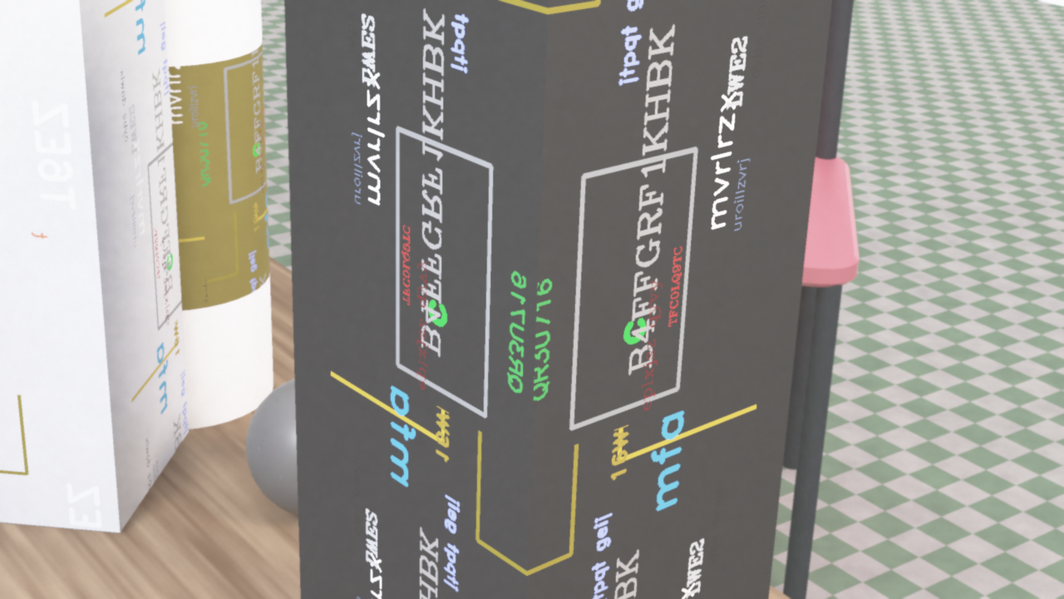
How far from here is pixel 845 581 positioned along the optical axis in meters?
1.982

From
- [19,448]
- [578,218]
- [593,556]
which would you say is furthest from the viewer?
[19,448]

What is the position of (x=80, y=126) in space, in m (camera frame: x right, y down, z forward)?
(-0.111, -0.043, 0.389)

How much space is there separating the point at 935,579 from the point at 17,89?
69.86 inches

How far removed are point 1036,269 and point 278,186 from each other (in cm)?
153.5

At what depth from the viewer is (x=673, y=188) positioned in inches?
10.38

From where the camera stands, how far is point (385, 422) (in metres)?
0.294

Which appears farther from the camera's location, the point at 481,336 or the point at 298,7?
the point at 298,7

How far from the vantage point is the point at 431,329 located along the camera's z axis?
10.85 inches

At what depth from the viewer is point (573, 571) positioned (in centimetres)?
27.8

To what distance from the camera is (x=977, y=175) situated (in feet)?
11.658

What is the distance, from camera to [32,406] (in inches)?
16.58

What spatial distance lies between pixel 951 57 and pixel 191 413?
4359 mm

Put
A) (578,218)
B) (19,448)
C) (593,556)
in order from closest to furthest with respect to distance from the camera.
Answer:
(578,218) → (593,556) → (19,448)

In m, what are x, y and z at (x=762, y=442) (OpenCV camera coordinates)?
(0.044, 0.027, 0.304)

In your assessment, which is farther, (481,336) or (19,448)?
(19,448)

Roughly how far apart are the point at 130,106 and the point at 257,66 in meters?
0.062

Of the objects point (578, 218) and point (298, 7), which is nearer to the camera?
point (578, 218)

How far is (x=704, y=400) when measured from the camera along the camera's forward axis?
0.287 m

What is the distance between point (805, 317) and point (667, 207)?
6.326ft

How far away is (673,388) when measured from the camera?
0.281 m

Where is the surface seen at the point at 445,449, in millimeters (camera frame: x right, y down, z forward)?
(-15, 27, 281)

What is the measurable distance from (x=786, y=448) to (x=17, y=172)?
75.83 inches
